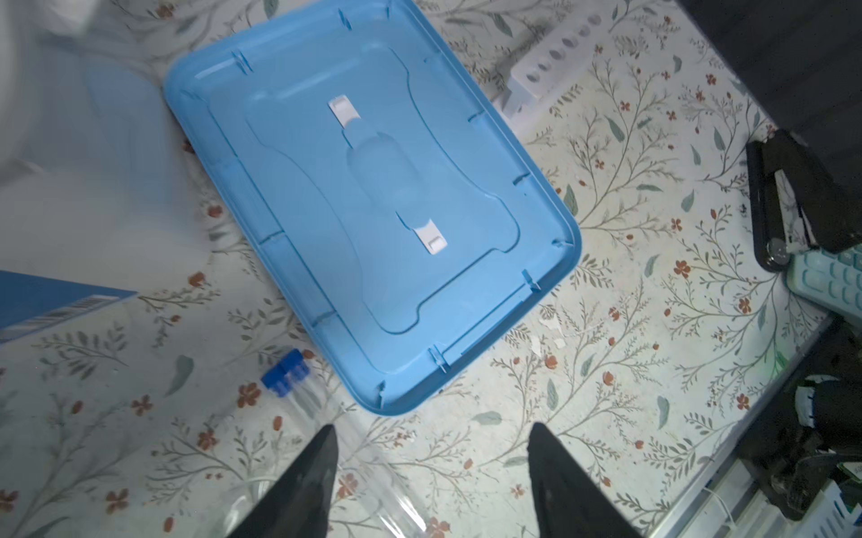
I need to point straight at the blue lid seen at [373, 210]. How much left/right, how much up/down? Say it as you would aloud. Forty-eight millimetres left, then twelve millimetres up.
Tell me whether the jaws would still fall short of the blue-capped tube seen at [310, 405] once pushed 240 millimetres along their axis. No.
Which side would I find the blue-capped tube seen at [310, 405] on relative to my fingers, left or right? Left.
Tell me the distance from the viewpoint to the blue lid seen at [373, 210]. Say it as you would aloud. Two hundred sixty-six millimetres.
